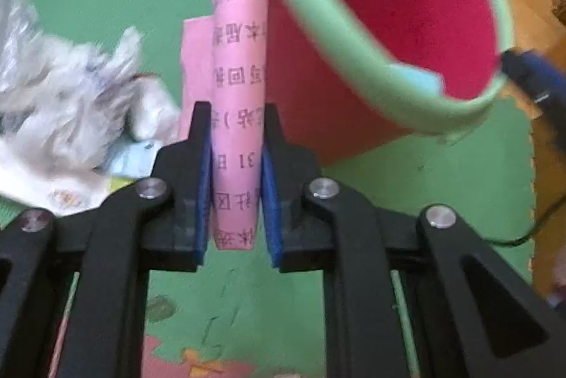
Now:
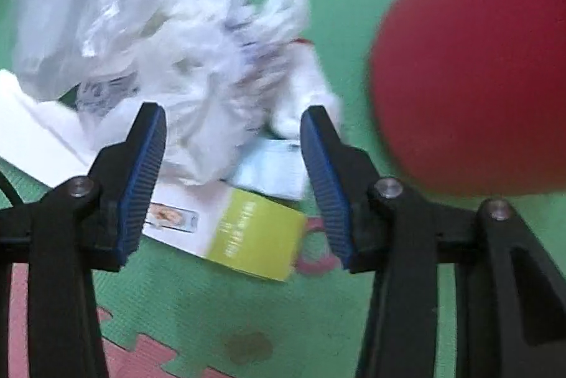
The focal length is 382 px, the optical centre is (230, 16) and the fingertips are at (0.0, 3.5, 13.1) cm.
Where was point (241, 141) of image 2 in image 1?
[106, 141]
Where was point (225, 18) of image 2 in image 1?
[86, 64]
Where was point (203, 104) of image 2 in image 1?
[77, 117]
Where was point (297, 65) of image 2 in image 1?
[145, 90]
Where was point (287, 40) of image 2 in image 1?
[130, 74]
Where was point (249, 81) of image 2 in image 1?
[105, 101]
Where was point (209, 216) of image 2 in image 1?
[97, 196]
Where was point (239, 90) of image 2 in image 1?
[99, 107]
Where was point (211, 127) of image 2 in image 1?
[84, 132]
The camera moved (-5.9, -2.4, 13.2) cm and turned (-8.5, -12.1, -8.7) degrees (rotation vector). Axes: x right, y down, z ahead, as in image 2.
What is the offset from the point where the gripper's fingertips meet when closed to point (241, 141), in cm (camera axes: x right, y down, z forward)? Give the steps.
In image 1: (106, 141)
Lens distortion: too large to triangulate
Depth by eye ≈ 20.9 cm
Right of the camera ≈ 0.6 cm
Down from the camera ≈ 7.1 cm
From the fingertips = (right, down, depth) - fingertips = (0.6, 7.1, 20.9) - (0.0, 3.5, 13.1) = (0.6, 3.6, 7.8) cm
Would closing now pinch that exact spot? no
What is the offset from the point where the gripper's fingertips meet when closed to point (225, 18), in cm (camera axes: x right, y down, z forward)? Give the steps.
In image 1: (86, 64)
Lens distortion: too large to triangulate
Depth by eye ≈ 22.6 cm
Right of the camera = (x - centre x) · depth / focal length = (225 - 230) · 22.6 / 382 = -0.3 cm
Down from the camera = (y - centre y) · depth / focal length = (18 - 16) · 22.6 / 382 = 0.1 cm
From the fingertips = (right, down, depth) - fingertips = (-0.3, 0.1, 22.6) - (0.0, 3.5, 13.1) = (-0.3, -3.4, 9.5) cm
Would closing now pinch that exact spot? no
